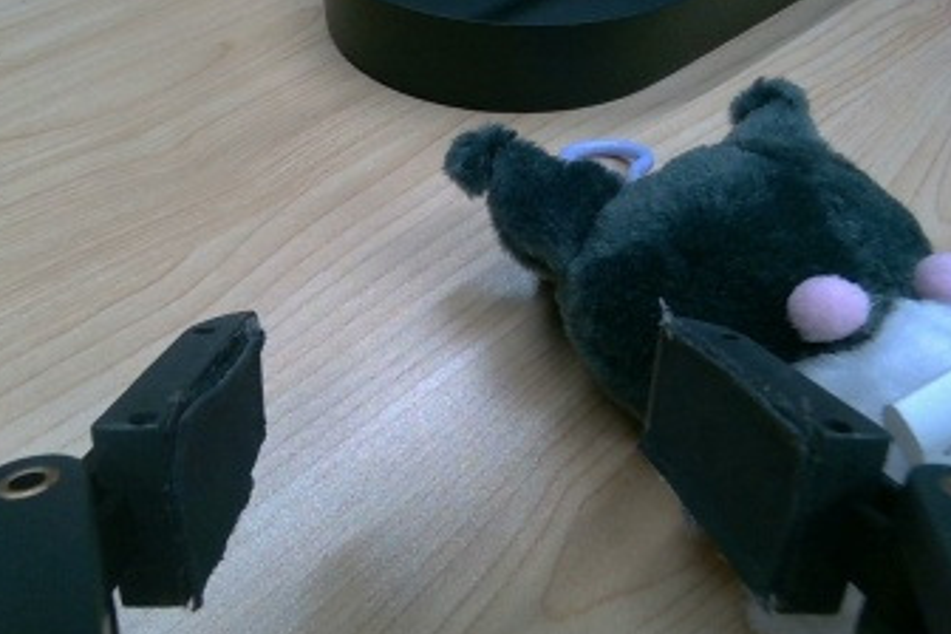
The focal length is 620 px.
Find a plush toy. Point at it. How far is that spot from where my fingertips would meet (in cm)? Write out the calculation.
Where the fingertips would meet: at (451, 361), depth ≈ 11.4 cm
Plush toy: at (754, 239), depth ≈ 10.7 cm
Forward = object depth - fingertip depth = 10.7 - 11.4 = -0.7 cm
Right of the fingertips ≈ 5.3 cm
Down from the fingertips ≈ -2.2 cm
Distance = √(forward² + right² + down²) = √((-0.7)² + 5.3² + (-2.2)²) = 5.8 cm
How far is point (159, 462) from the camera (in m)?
0.07
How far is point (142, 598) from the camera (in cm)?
7.6
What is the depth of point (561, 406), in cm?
14.2
